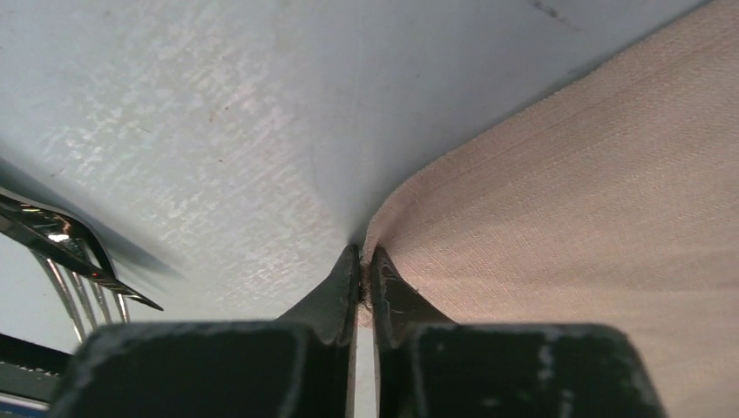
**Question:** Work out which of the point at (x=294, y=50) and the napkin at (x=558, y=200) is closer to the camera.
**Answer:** the point at (x=294, y=50)

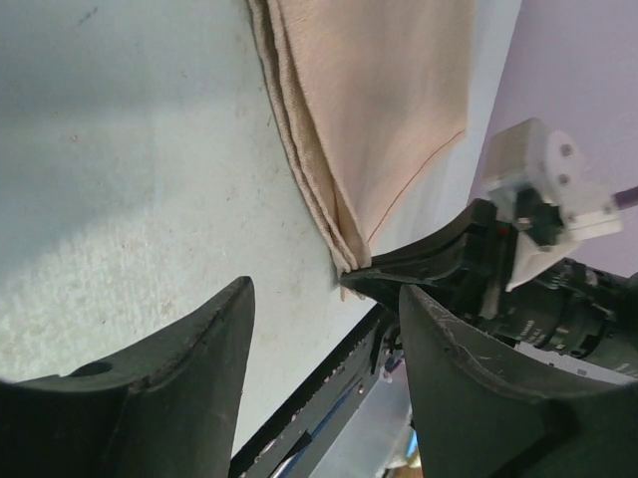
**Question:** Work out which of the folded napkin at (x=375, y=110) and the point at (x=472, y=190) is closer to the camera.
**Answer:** the folded napkin at (x=375, y=110)

